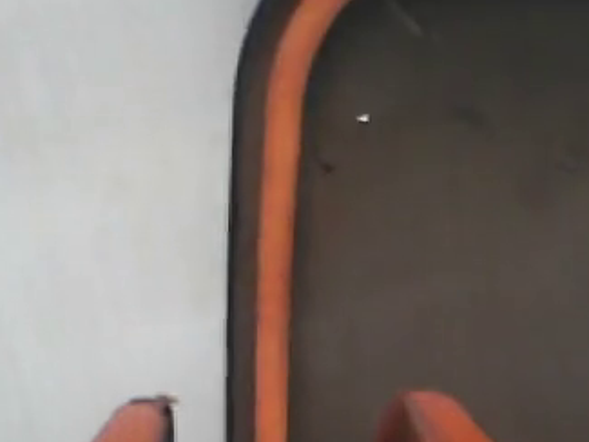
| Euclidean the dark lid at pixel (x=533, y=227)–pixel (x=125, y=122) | 85mm. |
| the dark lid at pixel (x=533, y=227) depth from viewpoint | 184mm. |
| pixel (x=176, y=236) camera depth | 174mm. |
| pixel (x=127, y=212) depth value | 172mm. |
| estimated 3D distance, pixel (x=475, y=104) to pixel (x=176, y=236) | 64mm. |
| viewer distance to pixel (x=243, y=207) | 171mm. |
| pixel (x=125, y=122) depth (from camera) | 167mm. |
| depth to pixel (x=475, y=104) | 175mm. |
